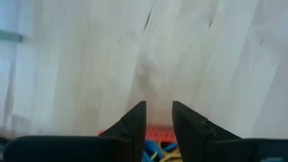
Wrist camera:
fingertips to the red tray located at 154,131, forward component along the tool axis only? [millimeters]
89
